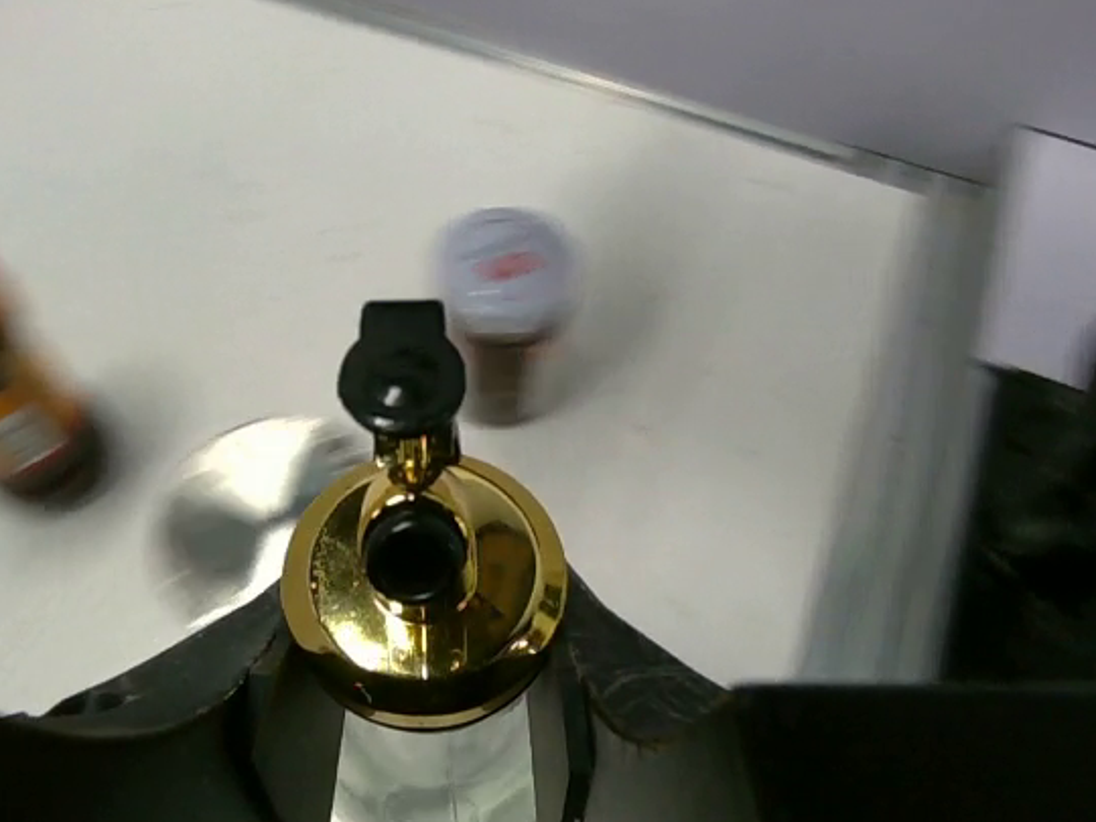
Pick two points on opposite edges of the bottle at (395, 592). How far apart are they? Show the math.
Physical size ~ 3.9 cm
Endpoints: (283, 576), (560, 616)
Apparent size = sqrt((560 - 283)**2 + (616 - 576)**2) = 280 px
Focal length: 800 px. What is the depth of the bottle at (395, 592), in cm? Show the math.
Distance = focal length * physical size / apparent size = 800 * 3.9 / 280 = 11.1 cm
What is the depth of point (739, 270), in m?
0.46
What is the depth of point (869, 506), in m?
0.40
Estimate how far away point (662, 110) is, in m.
0.52
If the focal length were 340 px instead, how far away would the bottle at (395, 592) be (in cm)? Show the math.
Distance = focal length * physical size / apparent size = 340 * 3.9 / 280 = 4.7 cm
